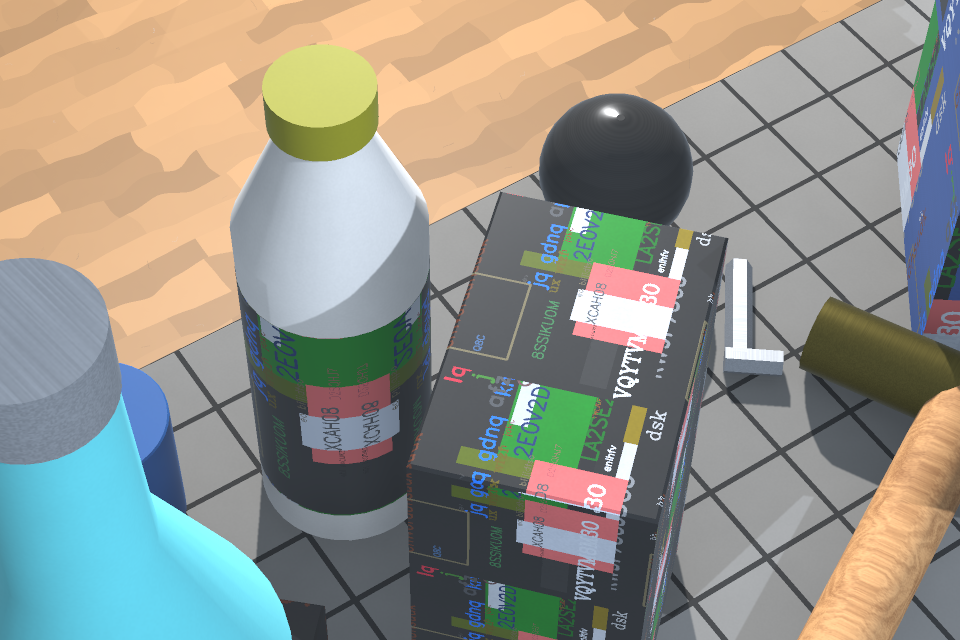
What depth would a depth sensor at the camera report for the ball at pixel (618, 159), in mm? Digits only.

697

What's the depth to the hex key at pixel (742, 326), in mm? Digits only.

706

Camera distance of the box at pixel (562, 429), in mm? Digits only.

499

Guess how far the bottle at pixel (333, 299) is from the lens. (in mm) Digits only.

563

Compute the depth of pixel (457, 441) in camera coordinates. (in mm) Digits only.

496

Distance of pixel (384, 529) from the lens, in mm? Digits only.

663

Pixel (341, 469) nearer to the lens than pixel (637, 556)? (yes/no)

No.

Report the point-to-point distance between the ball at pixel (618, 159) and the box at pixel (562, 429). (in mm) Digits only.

216

